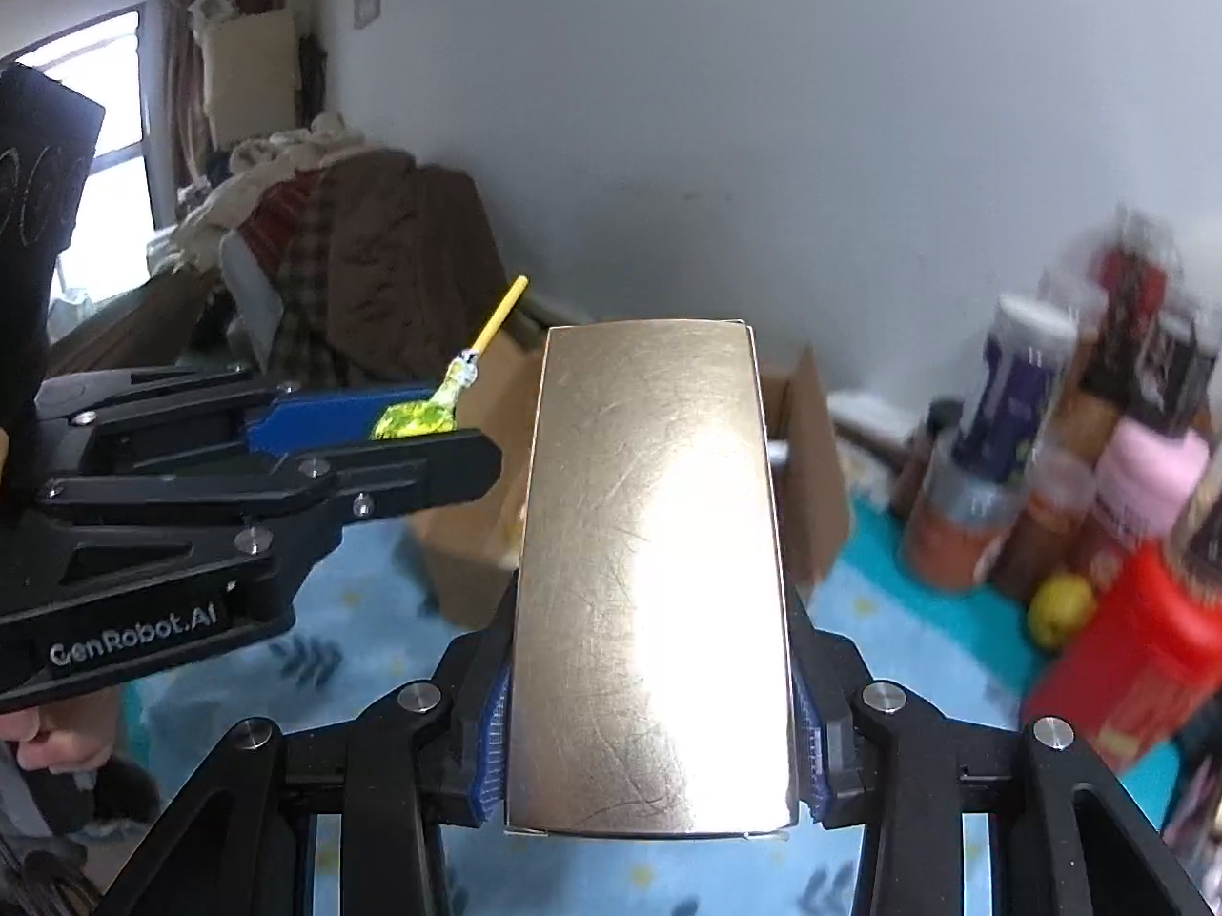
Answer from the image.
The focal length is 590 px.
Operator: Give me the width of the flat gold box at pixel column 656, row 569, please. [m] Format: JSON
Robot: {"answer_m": 0.044}
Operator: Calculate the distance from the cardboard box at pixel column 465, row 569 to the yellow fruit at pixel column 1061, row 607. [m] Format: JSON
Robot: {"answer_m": 0.411}
